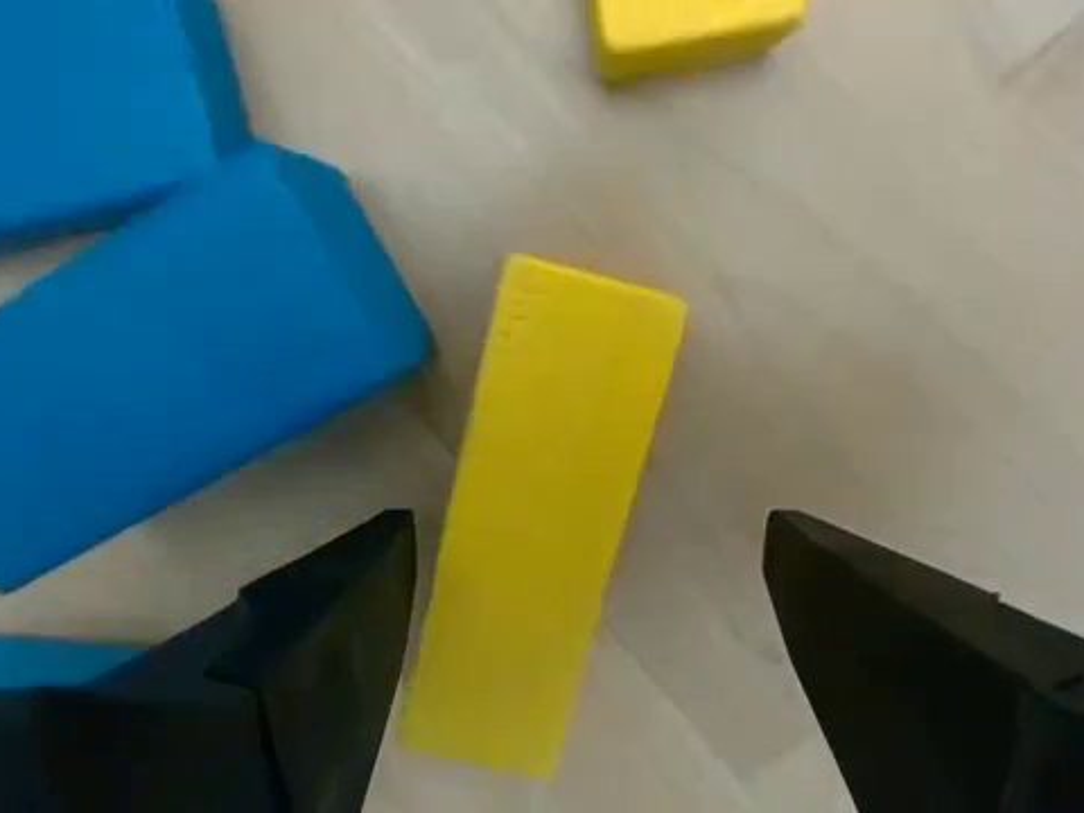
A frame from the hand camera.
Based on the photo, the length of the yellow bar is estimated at 7.5 centimeters.
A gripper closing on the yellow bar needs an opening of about 2.5 centimeters.
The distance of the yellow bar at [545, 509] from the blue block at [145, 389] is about 5.4 centimeters.
